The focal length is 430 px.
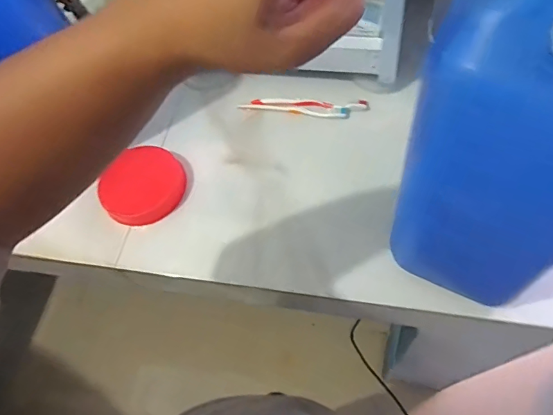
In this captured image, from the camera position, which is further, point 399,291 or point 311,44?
point 399,291

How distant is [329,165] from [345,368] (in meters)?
0.972

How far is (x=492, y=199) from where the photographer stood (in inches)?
14.32

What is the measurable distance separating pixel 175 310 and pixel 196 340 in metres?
0.130

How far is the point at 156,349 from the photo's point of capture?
161.1cm

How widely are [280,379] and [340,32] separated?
1.486 meters

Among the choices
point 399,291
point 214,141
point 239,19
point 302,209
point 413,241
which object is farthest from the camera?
point 214,141

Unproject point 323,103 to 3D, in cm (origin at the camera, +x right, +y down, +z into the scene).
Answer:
(7.8, -17.0, 69.3)

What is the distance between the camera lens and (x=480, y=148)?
321 mm

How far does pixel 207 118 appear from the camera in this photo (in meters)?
0.713

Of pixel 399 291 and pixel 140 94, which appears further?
pixel 399 291

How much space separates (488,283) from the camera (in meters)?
0.461

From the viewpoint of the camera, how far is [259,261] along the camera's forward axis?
1.943 ft

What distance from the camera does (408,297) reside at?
1.783 ft

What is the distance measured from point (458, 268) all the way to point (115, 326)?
1.393 metres

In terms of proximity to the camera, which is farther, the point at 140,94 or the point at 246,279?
the point at 246,279

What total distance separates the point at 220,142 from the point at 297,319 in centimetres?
96.5

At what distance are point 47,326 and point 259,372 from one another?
72.3cm

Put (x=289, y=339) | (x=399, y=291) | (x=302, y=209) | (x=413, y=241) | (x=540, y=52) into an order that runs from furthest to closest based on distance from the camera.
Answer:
(x=289, y=339) → (x=302, y=209) → (x=399, y=291) → (x=413, y=241) → (x=540, y=52)

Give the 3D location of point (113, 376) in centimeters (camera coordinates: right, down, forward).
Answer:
(-54.4, 57.0, 157.7)

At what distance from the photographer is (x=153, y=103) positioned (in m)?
0.275

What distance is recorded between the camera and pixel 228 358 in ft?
5.267

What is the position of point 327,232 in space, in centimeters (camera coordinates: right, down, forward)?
(7.3, 3.4, 60.1)
